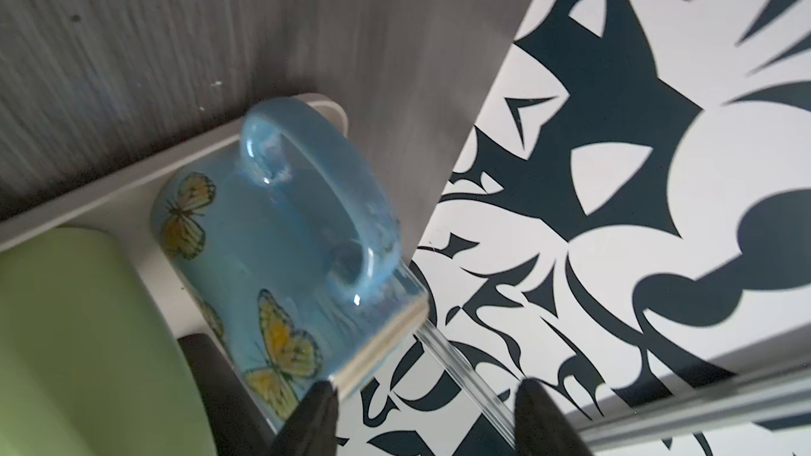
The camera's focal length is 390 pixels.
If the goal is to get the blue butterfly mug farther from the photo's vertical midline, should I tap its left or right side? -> right
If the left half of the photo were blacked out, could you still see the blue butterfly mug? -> no
